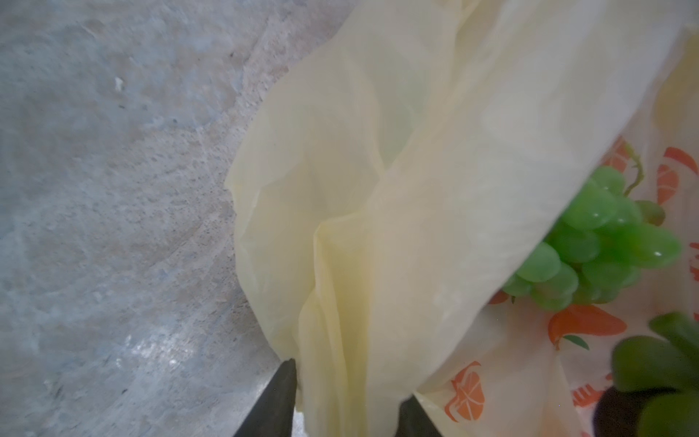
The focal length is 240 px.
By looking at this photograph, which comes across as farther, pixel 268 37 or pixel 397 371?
pixel 268 37

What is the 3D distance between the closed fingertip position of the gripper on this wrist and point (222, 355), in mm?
54

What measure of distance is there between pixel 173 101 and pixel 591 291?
8.28 inches

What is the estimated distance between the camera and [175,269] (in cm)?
10.3

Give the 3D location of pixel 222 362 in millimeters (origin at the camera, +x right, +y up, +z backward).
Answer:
(-53, -56, -108)

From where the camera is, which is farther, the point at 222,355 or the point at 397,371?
the point at 222,355

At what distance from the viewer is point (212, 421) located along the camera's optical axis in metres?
0.106

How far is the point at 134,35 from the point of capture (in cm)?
9.8

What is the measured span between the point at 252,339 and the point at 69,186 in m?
0.090

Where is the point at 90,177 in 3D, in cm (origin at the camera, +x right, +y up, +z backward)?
(-9.7, 1.8, -9.4)

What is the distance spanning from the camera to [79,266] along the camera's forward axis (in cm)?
9.3

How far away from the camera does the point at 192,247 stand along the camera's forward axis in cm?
10.5

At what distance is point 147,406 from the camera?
0.326ft

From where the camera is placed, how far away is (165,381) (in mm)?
101

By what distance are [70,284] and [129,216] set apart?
0.099ft

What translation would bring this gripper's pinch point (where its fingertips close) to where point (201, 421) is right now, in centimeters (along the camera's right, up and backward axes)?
(-6.1, -2.9, -1.0)

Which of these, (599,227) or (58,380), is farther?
(599,227)

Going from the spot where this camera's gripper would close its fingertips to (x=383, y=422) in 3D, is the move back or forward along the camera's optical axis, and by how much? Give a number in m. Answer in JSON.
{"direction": "back", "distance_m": 0.021}

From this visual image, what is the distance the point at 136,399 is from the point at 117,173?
0.280ft

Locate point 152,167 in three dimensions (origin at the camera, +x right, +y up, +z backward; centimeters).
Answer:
(-7.8, 2.3, -10.0)

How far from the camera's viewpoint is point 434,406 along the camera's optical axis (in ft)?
0.419

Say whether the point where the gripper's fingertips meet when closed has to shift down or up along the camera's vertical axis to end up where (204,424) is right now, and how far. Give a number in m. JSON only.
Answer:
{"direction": "down", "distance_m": 0.030}

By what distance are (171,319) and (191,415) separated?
0.040 meters

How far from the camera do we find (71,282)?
3.63 inches

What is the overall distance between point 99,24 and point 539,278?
0.210 metres
